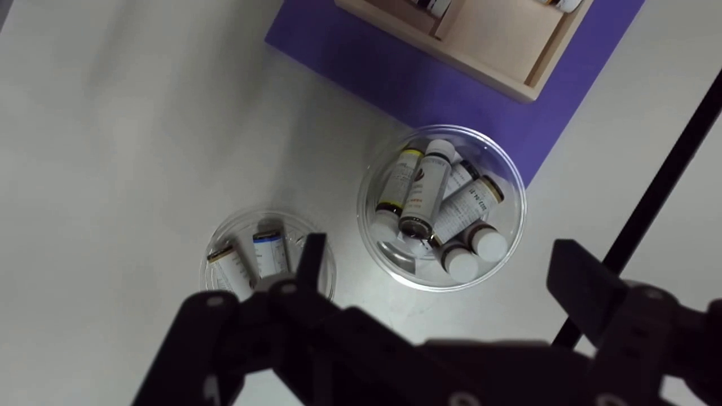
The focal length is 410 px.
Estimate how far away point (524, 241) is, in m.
0.364
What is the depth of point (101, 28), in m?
0.362
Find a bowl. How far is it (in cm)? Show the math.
Pixel: (417, 271)
Opposite edges: (359, 194), (524, 222)
Span in pixels = √((524 - 359)² + (222 - 194)²) = 167 px
Actual span ≈ 13.3 cm
Distance from the camera = focal length × actual span / span in pixels = 410 × 13.3 / 167 = 32.7 cm
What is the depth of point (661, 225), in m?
0.358
